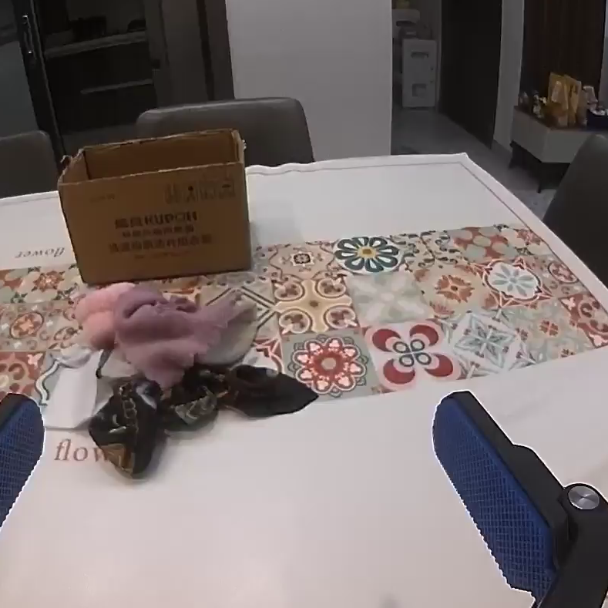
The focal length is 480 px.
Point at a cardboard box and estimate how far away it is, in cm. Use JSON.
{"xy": [152, 208], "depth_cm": 56.6}
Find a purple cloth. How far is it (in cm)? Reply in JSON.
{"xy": [160, 333], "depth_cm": 45.0}
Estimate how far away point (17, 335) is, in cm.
54.9
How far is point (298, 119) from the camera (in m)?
0.960
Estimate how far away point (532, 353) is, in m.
0.444
